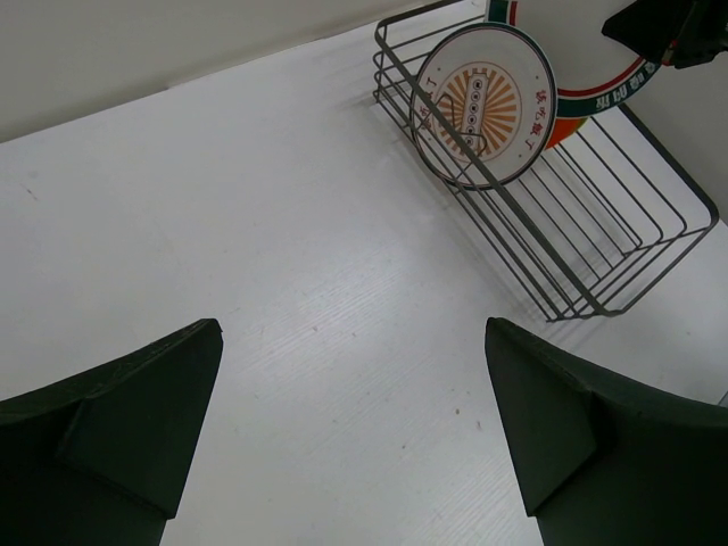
What distance separates pixel [700, 272] from the camera in mm?
640
What distance separates pixel [51, 170] from the camera in mm?
446
What distance separates pixel [537, 453] from the camera in mm?
106
What distance separates pixel [518, 406] from the camera in mm?
119
What distance separates pixel [247, 465] from the camera in mm?
399
What distance separates pixel [358, 449] from the camera in mm?
428
